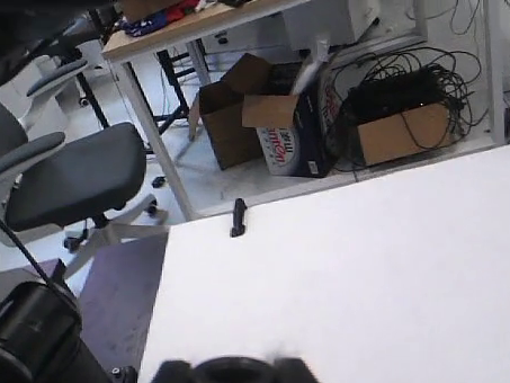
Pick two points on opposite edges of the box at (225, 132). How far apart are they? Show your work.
True size ≈ 46.9 cm
Opposite edges: (222, 168), (232, 67)
Size in the image = √((232 − 222)² + (168 − 67)²) = 101 px
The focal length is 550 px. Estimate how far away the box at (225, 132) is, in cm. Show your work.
Distance = focal length × true size ÷ size in the image = 550 × 46.9 ÷ 101 = 255.4 cm
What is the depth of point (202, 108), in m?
2.528
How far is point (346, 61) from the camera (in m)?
2.975
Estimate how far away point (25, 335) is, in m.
0.512
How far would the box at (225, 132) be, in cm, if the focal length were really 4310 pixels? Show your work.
Distance = focal length × true size ÷ size in the image = 4310 × 46.9 ÷ 101 = 2001.4 cm
